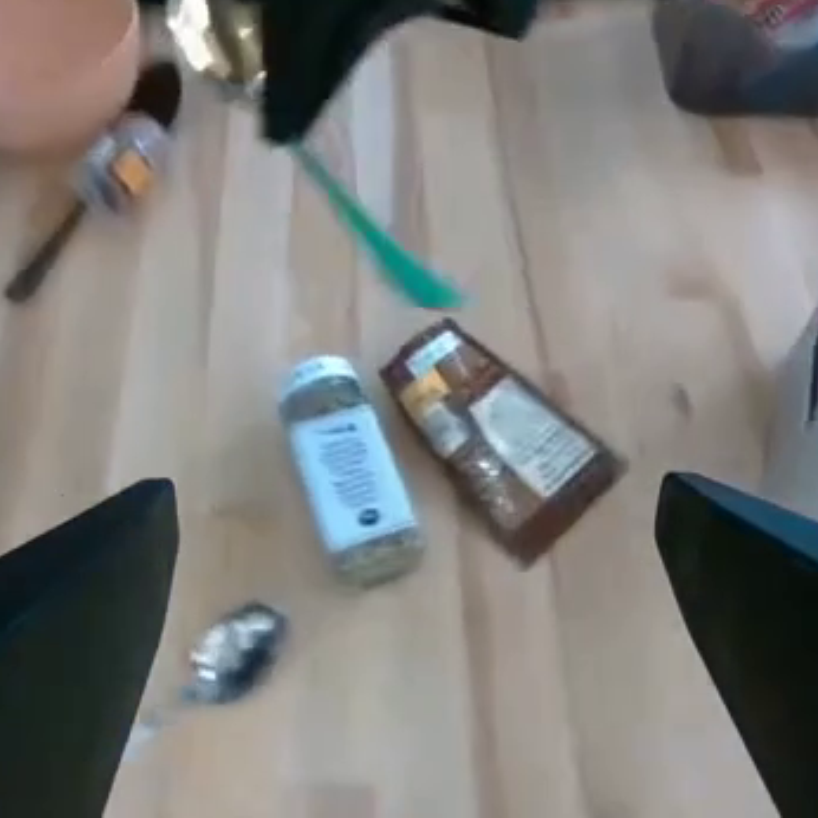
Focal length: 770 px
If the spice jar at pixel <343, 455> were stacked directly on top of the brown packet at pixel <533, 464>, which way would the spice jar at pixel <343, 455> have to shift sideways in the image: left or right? right
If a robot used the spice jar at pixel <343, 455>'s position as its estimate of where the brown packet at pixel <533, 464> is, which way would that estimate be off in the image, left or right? left
